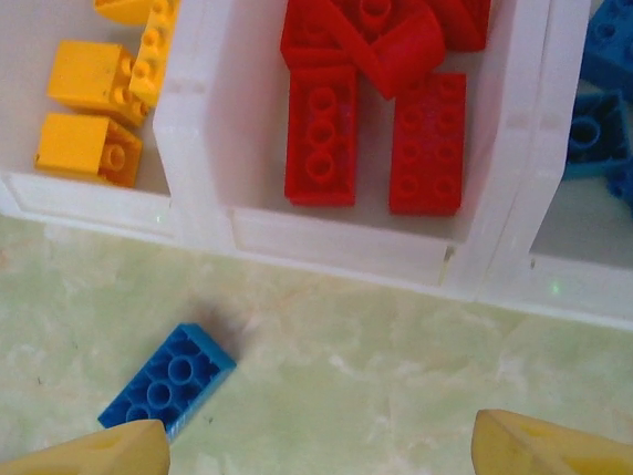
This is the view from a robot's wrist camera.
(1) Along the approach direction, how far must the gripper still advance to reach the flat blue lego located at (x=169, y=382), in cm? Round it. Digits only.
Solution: 10
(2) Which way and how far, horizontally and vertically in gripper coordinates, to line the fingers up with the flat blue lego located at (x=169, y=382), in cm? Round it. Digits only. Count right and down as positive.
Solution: [-7, 7]
